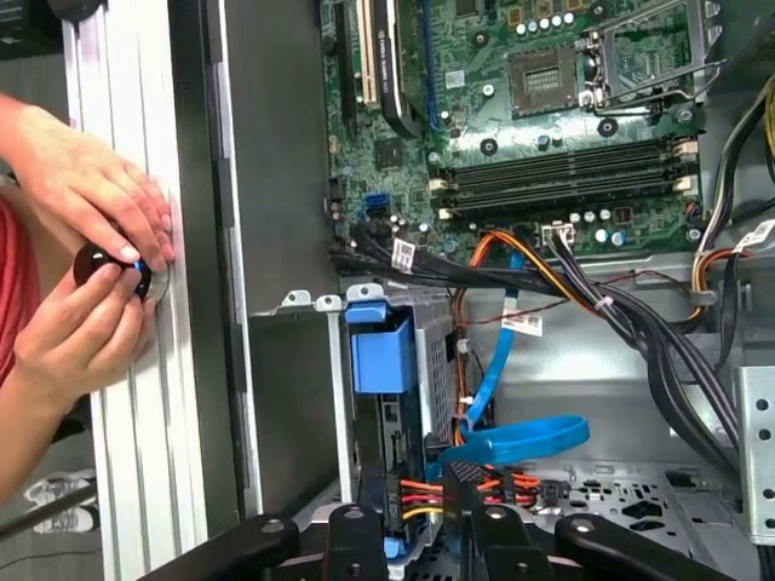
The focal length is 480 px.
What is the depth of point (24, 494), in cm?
162.7
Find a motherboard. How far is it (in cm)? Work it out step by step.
Location: (534, 118)
Edge pixels: (328, 130), (700, 130)
Span in pixels = 700 - 328 = 372 px
Real span: about 24.9 cm
Distance = focal length * real span / span in pixels = 480 * 24.9 / 372 = 32.1 cm
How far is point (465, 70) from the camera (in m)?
0.336
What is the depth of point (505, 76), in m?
0.326
